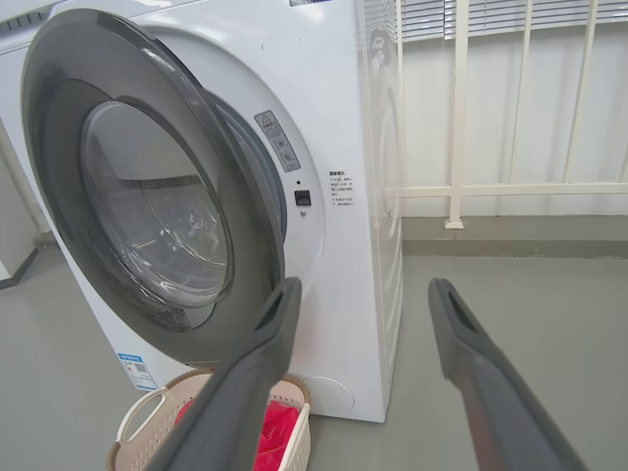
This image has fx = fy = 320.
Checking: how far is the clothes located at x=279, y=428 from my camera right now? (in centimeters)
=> 54.0 cm
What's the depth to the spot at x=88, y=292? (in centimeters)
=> 70.3 cm
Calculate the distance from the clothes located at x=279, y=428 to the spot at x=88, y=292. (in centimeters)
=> 48.4 cm
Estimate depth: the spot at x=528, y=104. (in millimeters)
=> 1184 mm
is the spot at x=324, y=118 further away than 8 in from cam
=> yes
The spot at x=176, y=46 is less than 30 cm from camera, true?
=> no
